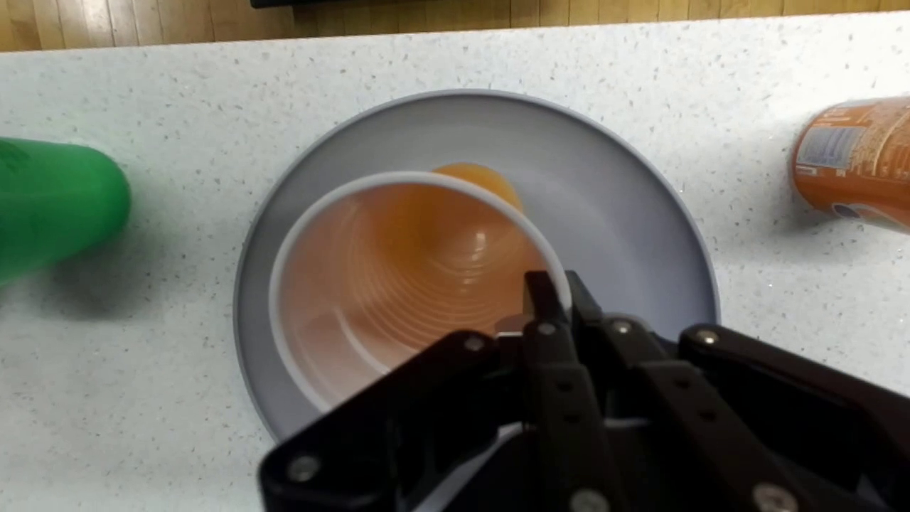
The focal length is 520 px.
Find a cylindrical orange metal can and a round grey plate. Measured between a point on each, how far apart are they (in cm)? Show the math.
Cylindrical orange metal can: at (851, 155), depth ≈ 21.6 cm
Round grey plate: at (605, 208), depth ≈ 27.3 cm
Offset across the image ≈ 8.8 cm
Depth offset = 27.3 - 21.6 = 5.7 cm
Distance = √(offset across the image² + depth offset²) = √(8.8² + 5.7²) = 10.5 cm
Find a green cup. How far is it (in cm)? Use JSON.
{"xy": [65, 187], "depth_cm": 25.3}
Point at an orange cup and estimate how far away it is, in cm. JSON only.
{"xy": [409, 253], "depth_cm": 23.1}
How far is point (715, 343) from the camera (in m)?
0.120
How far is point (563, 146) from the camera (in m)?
0.265
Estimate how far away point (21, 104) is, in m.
0.297
